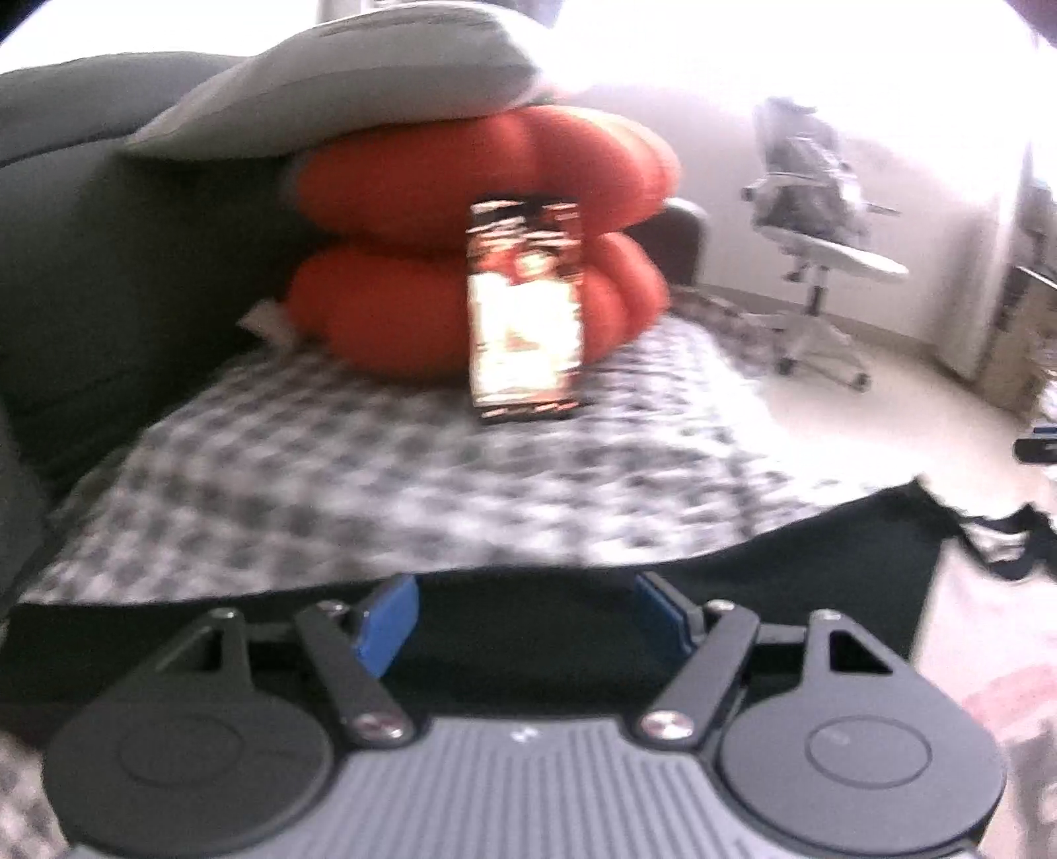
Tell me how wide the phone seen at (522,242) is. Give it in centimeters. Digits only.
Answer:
7.8
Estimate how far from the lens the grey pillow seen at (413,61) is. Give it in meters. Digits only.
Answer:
0.242
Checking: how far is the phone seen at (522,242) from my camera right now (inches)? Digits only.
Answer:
12.3
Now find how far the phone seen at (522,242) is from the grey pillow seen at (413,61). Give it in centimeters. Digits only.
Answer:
15.7
